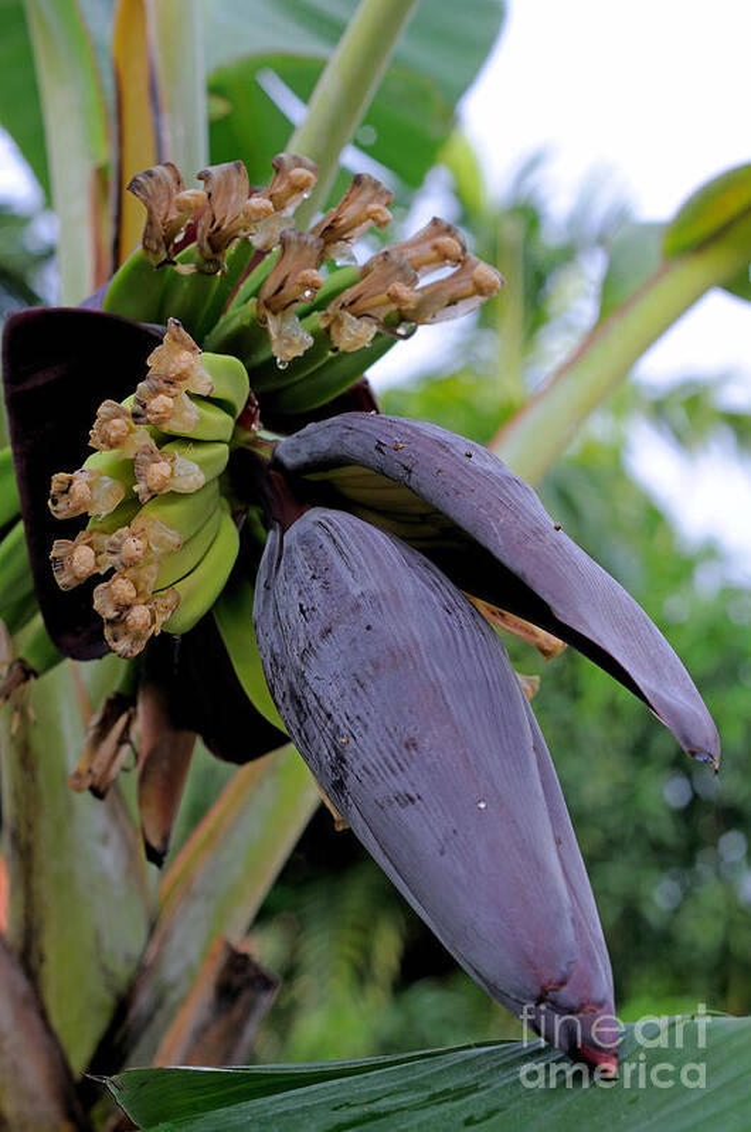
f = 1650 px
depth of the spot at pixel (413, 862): 0.50 metres
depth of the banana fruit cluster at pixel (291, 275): 0.64 metres
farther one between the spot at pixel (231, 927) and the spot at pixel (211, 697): the spot at pixel (231, 927)
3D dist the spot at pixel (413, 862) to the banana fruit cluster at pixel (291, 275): 0.25 metres
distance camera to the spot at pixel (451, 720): 0.51 metres
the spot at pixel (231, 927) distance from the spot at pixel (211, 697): 0.22 metres
